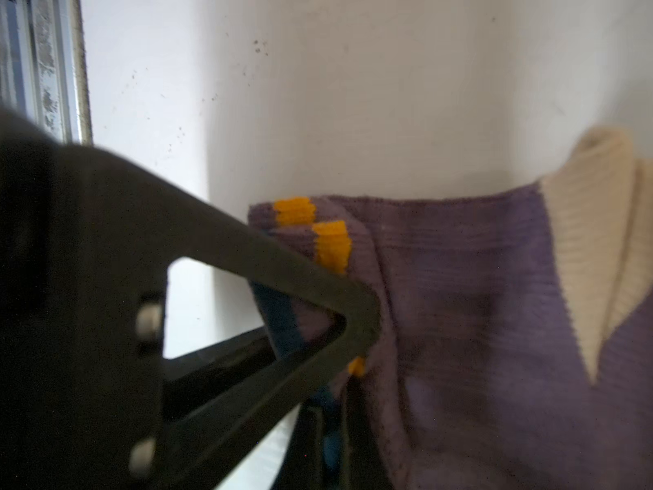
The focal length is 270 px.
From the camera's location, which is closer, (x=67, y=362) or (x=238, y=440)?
(x=67, y=362)

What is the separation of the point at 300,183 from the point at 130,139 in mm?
109

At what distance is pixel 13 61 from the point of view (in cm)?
18.2

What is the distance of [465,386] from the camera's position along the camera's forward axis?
0.092m

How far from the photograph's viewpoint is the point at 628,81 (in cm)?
6.9

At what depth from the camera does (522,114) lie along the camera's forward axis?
0.079 meters

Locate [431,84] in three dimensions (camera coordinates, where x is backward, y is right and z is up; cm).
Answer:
(-8.8, 3.4, 4.9)

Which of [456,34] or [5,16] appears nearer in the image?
[456,34]

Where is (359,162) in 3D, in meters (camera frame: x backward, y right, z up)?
(-0.100, 0.012, 0.028)

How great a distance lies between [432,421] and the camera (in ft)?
0.318

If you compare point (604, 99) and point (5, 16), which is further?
point (5, 16)

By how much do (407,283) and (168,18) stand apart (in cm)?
15.9

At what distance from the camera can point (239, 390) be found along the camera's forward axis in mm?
64

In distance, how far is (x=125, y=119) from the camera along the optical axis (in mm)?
150

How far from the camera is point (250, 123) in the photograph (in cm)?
11.7

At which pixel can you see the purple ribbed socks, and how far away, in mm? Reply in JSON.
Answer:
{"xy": [479, 297], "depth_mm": 89}

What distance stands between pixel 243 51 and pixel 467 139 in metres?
0.096

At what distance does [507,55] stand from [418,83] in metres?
0.025
